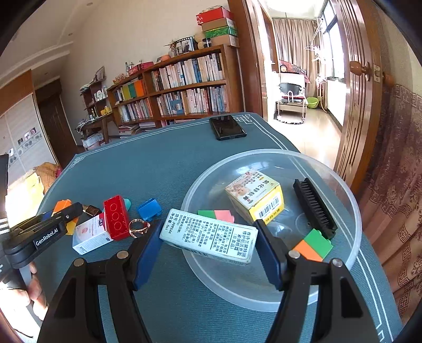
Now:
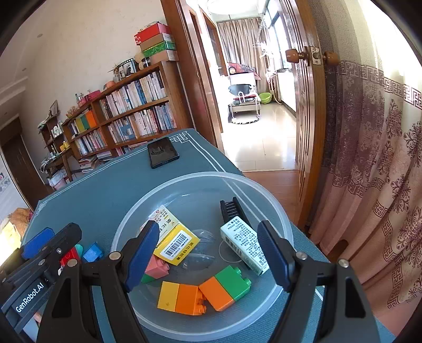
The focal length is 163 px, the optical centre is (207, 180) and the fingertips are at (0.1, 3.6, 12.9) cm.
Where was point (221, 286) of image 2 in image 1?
[310, 247]
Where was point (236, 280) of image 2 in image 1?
[322, 241]
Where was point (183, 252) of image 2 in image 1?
[269, 217]
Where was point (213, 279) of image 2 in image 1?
[303, 242]
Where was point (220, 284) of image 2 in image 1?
[309, 246]
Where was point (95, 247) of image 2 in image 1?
[155, 202]
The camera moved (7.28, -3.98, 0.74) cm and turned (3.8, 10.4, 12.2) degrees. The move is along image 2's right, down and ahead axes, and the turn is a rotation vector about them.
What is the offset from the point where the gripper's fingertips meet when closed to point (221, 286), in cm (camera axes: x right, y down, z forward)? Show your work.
Same point in image 1: (310, 247)
Lens distortion: too large to triangulate
Estimated depth ≈ 12.5 cm
Right of the camera ≈ 1.3 cm
Down from the camera ≈ 9.7 cm
Offset = (right, down, depth) - fingertips = (1.3, 9.7, 12.5) - (0.1, 3.6, 12.9) = (1.2, 6.1, -0.4) cm
Between the fingers? no
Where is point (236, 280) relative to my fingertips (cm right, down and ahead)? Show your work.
Same point in image 1: (322, 241)
Lens distortion: too large to triangulate
Estimated depth ≈ 12.7 cm
Right of the camera ≈ 2.6 cm
Down from the camera ≈ 9.2 cm
Offset = (right, down, depth) - fingertips = (2.6, 9.2, 12.7) - (0.1, 3.6, 12.9) = (2.5, 5.6, -0.2) cm
Between the fingers? no
